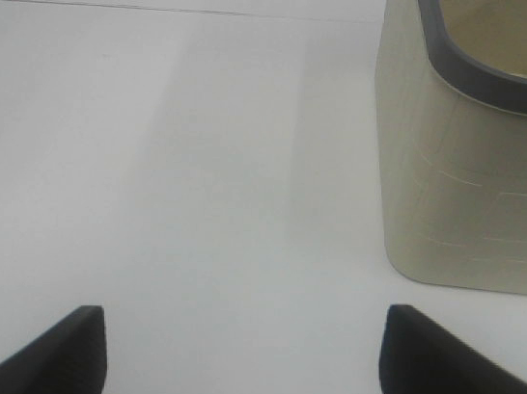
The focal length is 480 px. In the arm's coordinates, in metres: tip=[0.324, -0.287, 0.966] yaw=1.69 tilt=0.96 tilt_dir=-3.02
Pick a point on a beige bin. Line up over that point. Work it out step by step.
Beige bin: pixel (465, 173)
Going straight down, the gripper lands: below the picture
Error right in the picture ≈ 0.135 m
Error up in the picture ≈ 0.140 m
Picture right, in the arm's axes = (cos(yaw), sin(yaw)) = (cos(1.69), sin(1.69)) = (-0.119, 0.993)
Picture up, in the arm's axes = (-sin(yaw), cos(yaw)) = (-0.993, -0.119)
Move = error right * picture right + error up * picture up = 0.135 * (-0.119, 0.993) + 0.140 * (-0.993, -0.119) = (-0.155, 0.117) m
New position = tip + move = (0.324, -0.287) + (-0.155, 0.117) = (0.169, -0.170) m
Distance to move = sqrt((-0.155)^2 + 0.117^2) = 0.194 m
Lined up before moving (within 0.02 m)? 0.194 >= 0.02, so no
